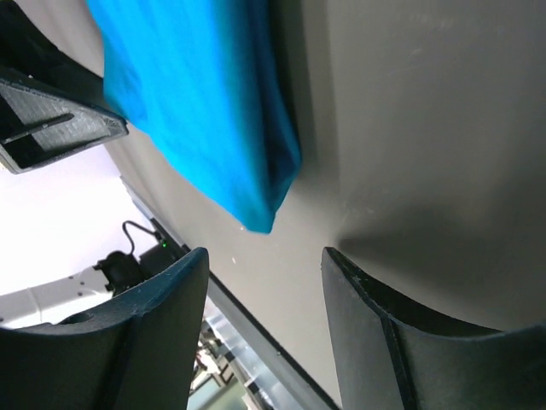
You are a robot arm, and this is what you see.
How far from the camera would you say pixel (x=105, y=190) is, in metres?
0.839 m.
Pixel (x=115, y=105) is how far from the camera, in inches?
9.2 in.
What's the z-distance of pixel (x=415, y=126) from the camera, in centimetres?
8.3 cm.
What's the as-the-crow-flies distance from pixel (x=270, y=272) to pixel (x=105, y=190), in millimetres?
728 mm.
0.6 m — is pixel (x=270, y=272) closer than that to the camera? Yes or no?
Yes.
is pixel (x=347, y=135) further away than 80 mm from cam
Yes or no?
Yes.
